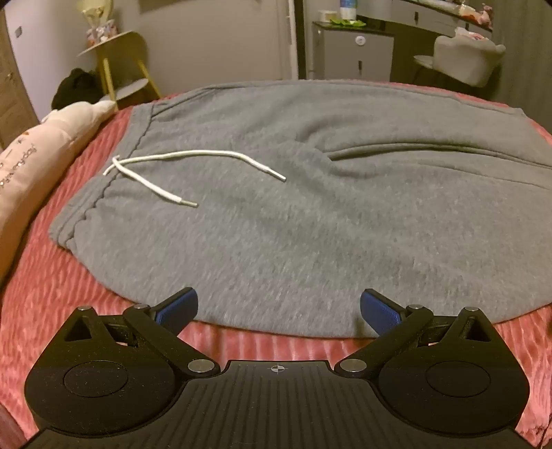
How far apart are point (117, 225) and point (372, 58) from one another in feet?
5.261

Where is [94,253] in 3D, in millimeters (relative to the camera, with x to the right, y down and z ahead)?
(-202, 29, 232)

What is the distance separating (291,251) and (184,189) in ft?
0.506

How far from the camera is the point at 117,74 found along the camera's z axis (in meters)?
1.677

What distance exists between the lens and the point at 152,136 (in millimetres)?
376

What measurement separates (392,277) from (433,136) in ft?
0.825

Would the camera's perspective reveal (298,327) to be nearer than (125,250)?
Yes

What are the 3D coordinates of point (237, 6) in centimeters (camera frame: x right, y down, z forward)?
(-29.4, -163.4, 137.9)

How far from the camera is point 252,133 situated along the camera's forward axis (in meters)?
0.347

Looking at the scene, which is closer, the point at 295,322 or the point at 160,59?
the point at 295,322

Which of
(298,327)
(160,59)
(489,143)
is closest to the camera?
(298,327)

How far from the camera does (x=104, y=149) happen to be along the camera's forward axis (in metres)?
0.403

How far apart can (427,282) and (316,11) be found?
1.913 meters

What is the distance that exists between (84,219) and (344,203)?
12.70 inches

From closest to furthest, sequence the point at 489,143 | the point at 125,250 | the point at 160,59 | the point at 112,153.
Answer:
1. the point at 125,250
2. the point at 489,143
3. the point at 112,153
4. the point at 160,59

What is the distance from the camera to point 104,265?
0.733 ft

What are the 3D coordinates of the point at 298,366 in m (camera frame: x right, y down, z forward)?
(0.006, 0.037, 0.061)

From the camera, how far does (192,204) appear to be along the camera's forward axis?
277 mm

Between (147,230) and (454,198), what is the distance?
0.360 m

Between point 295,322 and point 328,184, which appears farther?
point 328,184

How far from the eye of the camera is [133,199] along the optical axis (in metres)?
0.294

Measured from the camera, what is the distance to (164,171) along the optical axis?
0.318 metres

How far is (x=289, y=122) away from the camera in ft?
1.166
